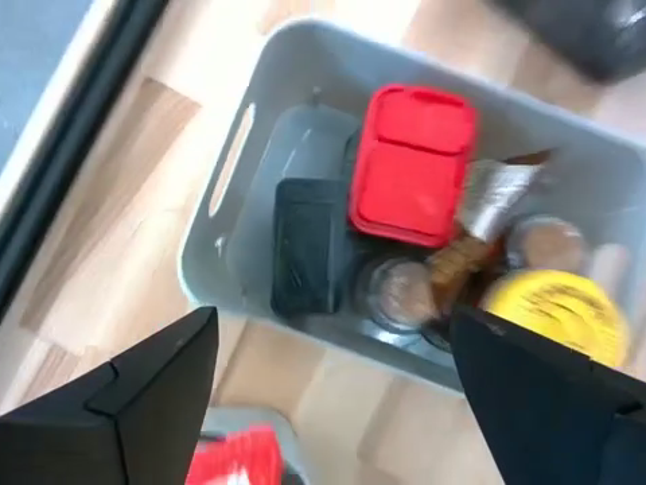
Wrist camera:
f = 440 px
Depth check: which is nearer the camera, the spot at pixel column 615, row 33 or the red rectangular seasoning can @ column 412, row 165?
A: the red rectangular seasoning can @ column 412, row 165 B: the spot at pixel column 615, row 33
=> A
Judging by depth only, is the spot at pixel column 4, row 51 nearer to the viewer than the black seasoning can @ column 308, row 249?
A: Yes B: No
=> B
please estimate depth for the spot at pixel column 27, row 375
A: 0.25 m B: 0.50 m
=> A
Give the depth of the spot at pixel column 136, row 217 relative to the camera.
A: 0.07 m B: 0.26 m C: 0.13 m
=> B
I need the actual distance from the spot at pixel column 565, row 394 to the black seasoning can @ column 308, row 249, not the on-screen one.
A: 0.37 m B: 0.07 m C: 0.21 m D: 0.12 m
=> D
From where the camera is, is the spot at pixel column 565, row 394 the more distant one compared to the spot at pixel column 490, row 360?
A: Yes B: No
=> B
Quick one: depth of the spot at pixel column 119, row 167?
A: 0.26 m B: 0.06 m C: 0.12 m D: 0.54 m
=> A
